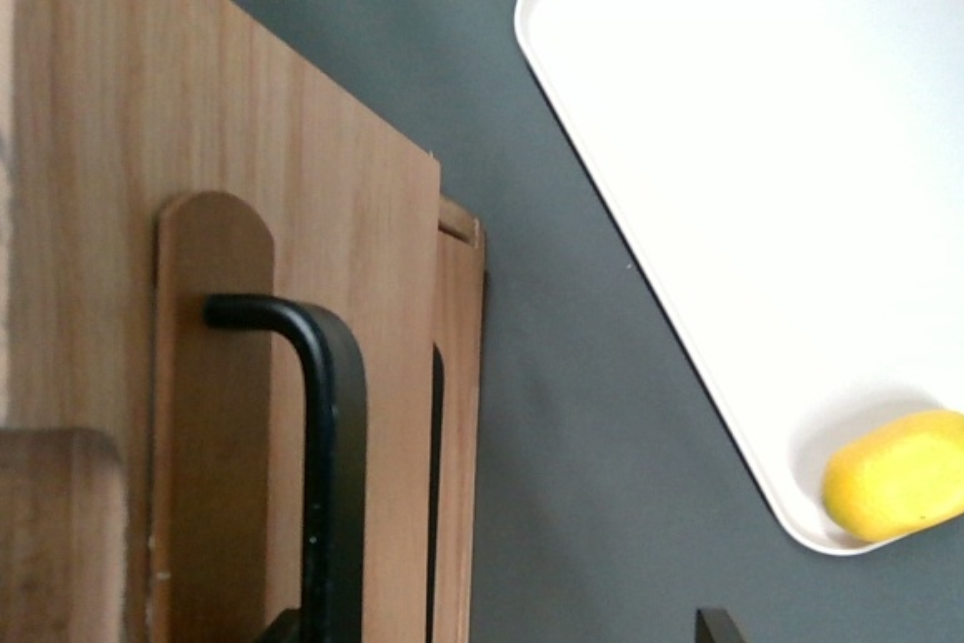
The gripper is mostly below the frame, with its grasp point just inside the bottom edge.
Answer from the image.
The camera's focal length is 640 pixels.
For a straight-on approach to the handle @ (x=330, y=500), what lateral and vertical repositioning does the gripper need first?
That's 2.9 centimetres to the left and 3.9 centimetres up.

